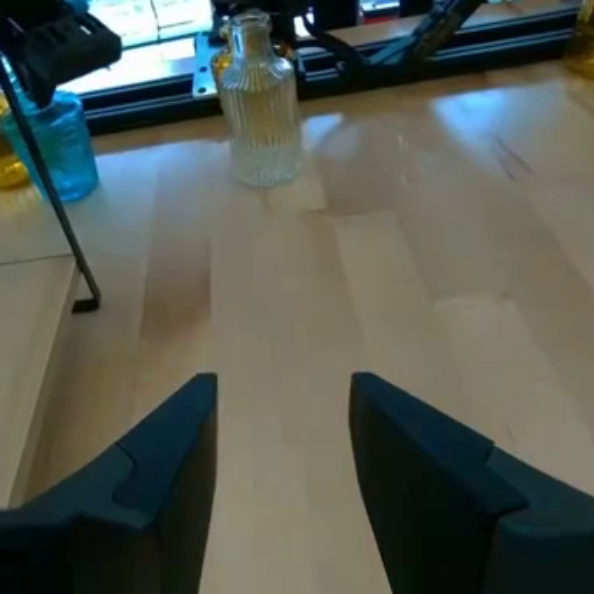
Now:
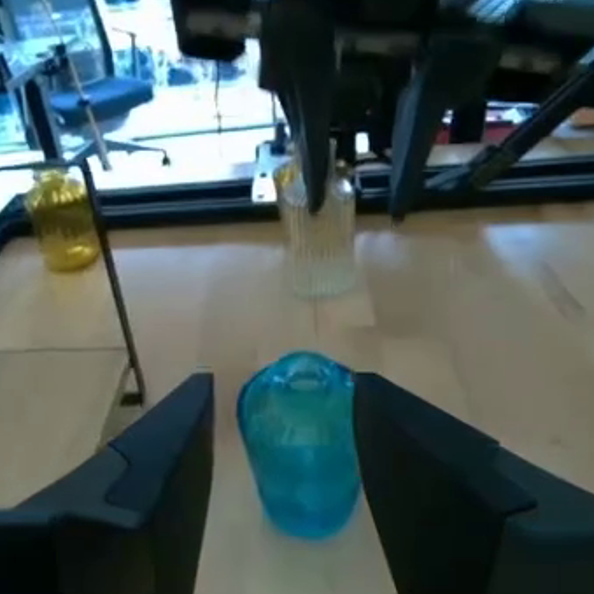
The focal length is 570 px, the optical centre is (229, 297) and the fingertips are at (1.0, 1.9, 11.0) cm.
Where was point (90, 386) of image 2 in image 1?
[39, 294]
